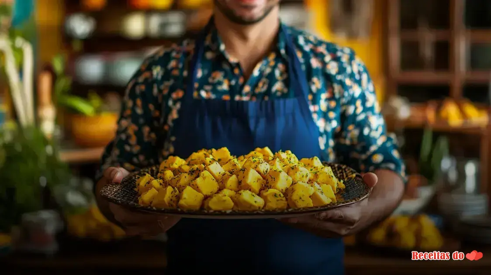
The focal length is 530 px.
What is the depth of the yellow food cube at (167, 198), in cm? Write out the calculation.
Endpoints: (153, 198), (178, 198)
True size ≈ 4.7 cm
Size in the image = 178 - 153 = 25 px
Distance from the camera = focal length * true size / size in the image = 530 * 4.7 / 25 = 99.6 cm
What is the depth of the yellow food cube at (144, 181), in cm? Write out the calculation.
Endpoints: (136, 188), (151, 175)
True size ≈ 3.9 cm
Size in the image = sqrt((151 - 136)^2 + (188 - 175)^2) = 20 px
Distance from the camera = focal length * true size / size in the image = 530 * 3.9 / 20 = 103.3 cm
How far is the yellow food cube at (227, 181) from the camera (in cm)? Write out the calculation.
Endpoints: (218, 181), (238, 181)
True size ≈ 3.9 cm
Size in the image = 238 - 218 = 20 px
Distance from the camera = focal length * true size / size in the image = 530 * 3.9 / 20 = 103.3 cm
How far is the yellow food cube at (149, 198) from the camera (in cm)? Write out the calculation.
Endpoints: (153, 188), (141, 205)
True size ≈ 4.0 cm
Size in the image = sqrt((153 - 141)^2 + (205 - 188)^2) = 21 px
Distance from the camera = focal length * true size / size in the image = 530 * 4.0 / 21 = 101.0 cm
